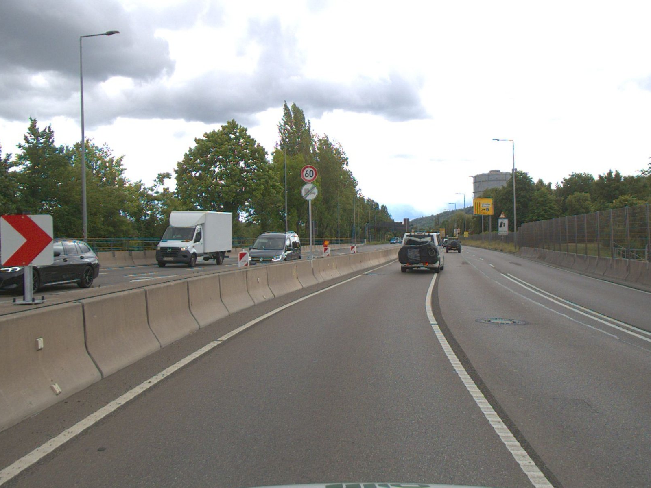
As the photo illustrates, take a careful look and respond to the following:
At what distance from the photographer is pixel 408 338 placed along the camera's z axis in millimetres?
10485

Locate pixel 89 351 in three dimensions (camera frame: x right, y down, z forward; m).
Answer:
(-2.51, 1.09, 7.06)

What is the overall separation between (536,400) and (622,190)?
5945cm

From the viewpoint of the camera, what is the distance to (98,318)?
24.3 ft

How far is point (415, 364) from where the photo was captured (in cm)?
829

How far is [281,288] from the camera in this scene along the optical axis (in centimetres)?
1808

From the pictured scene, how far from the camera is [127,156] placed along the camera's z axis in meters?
45.5

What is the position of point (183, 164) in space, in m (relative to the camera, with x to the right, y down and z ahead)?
(-13.80, -7.37, 64.36)

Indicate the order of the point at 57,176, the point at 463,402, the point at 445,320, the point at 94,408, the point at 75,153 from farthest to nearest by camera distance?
the point at 75,153 > the point at 57,176 > the point at 445,320 > the point at 463,402 > the point at 94,408

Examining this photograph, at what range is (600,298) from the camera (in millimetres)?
18445

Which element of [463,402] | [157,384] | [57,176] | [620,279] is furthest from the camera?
[57,176]

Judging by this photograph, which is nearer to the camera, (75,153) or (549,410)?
(549,410)

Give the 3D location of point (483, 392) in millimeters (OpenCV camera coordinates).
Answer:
(1645, 1474, 6814)

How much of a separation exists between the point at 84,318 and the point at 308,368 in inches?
102

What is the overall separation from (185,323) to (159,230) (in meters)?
41.4

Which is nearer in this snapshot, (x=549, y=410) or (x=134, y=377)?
(x=549, y=410)

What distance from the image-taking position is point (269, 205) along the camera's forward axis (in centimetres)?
7945

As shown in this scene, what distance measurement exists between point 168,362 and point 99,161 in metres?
38.6

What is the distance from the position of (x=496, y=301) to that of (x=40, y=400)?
13.3 m

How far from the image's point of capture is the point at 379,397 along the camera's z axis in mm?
6641

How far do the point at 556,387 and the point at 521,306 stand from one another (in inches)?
359

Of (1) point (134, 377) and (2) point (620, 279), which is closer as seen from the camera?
(1) point (134, 377)

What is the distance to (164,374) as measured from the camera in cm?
742
